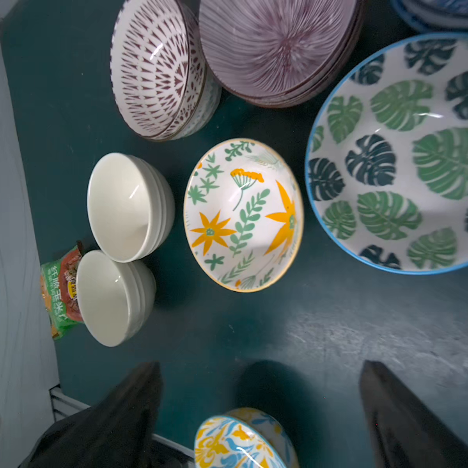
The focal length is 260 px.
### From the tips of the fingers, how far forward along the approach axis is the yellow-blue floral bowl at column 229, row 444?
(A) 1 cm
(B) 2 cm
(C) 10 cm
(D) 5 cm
C

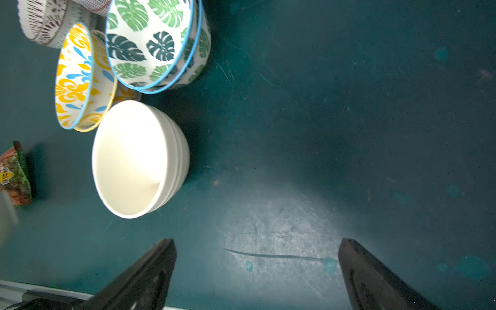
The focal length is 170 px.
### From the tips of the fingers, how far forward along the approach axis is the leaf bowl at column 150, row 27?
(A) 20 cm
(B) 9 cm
A

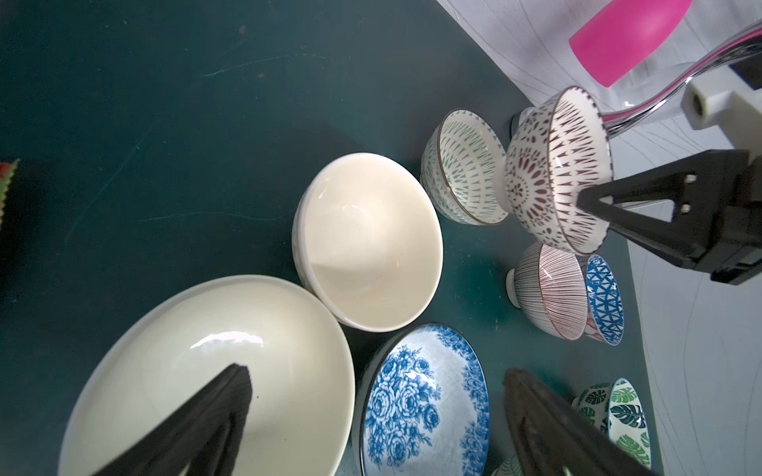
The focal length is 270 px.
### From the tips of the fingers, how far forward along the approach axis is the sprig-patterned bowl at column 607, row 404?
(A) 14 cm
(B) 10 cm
A

